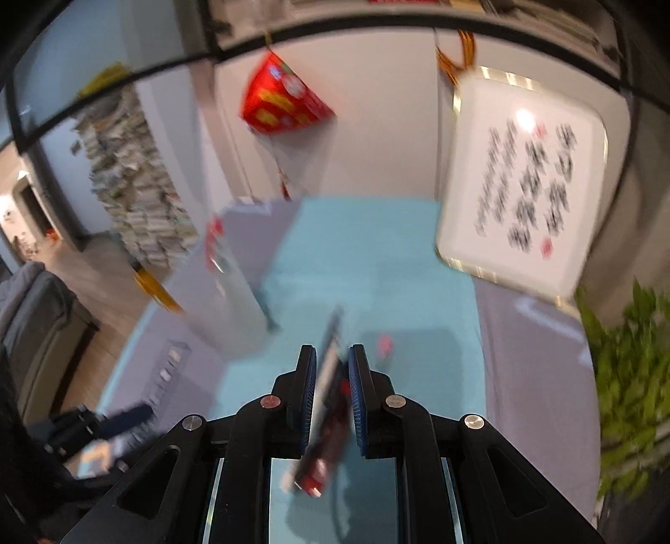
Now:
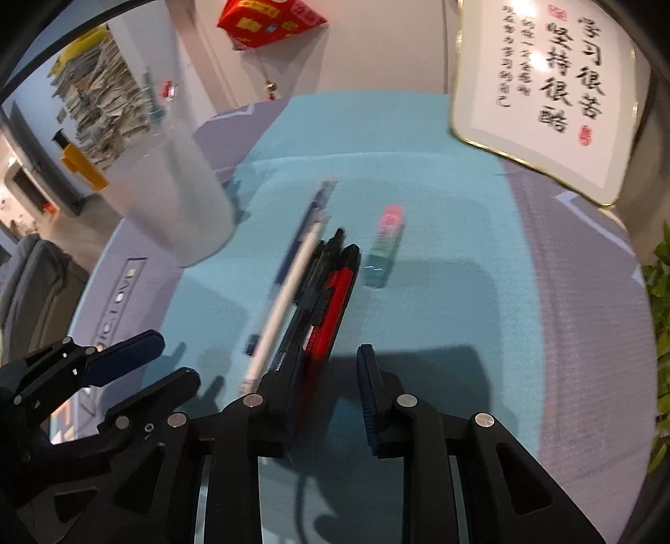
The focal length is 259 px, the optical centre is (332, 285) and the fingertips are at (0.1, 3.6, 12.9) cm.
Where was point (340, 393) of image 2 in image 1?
[347, 444]
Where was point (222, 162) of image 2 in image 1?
[249, 267]
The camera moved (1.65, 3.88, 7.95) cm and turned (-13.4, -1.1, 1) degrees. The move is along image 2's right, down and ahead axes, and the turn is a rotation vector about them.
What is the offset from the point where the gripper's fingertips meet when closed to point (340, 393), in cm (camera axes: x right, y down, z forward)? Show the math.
Match in image 1: (347, 444)
Lens distortion: too large to triangulate
Depth ≈ 12.2 cm
Right of the camera ≈ 0.4 cm
Down from the camera ≈ 5.4 cm
Offset = (right, down, depth) - fingertips = (0.4, 5.4, 12.2) - (0.1, 3.6, 12.9) = (0.3, 1.8, -0.7) cm
Would closing now pinch that exact spot? maybe
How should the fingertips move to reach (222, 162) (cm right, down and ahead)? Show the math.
Match in image 1: (249, 267)
Lens distortion: too large to triangulate
Depth ≈ 25.2 cm
Right of the camera ≈ -12.6 cm
Down from the camera ≈ -14.2 cm
Offset = (right, down, depth) - fingertips = (-12.6, -14.2, 25.2) - (0.1, 3.6, 12.9) = (-12.7, -17.8, 12.3) cm
Would closing now pinch that exact spot? no
